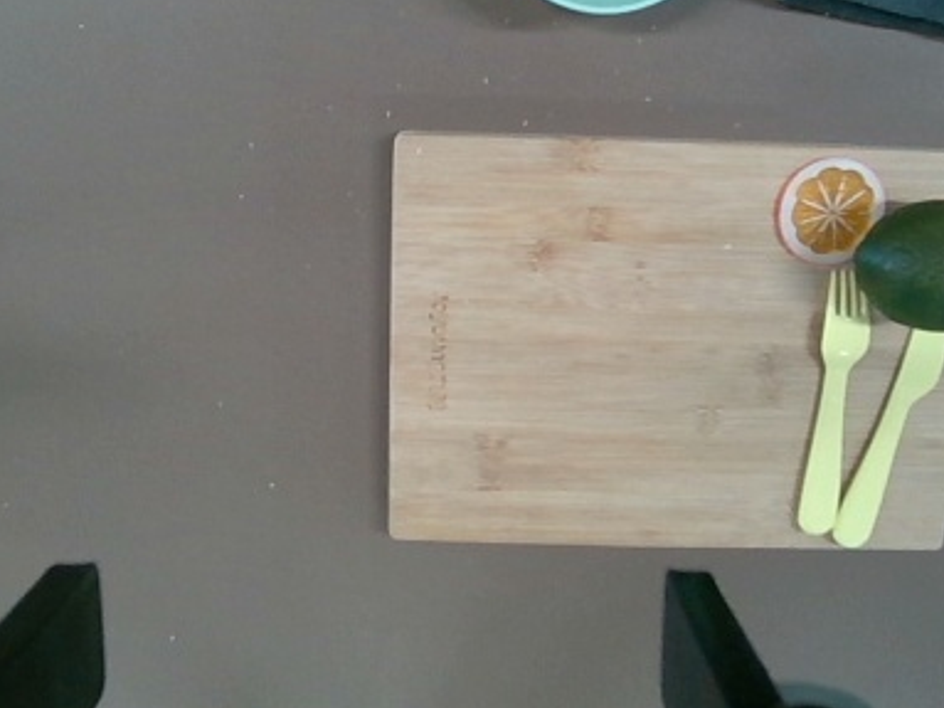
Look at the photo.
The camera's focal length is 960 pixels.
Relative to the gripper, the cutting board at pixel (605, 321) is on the right.
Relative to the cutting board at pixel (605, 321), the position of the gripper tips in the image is lower.
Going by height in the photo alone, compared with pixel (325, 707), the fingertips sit higher.
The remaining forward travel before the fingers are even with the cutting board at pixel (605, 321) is 36.2 cm.
